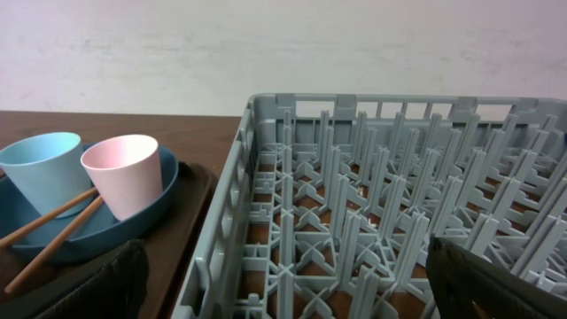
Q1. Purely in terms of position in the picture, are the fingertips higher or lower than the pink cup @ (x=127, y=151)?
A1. The fingertips are lower in the picture.

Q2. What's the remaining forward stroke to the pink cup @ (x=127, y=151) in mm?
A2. Looking down the gripper's axis, the fingertips are behind the pink cup by 234 mm.

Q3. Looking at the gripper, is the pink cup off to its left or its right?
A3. With the gripper as reference, the pink cup sits to the left.

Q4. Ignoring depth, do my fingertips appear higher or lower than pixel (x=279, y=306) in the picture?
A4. In the picture, the fingertips appear higher than pixel (x=279, y=306).

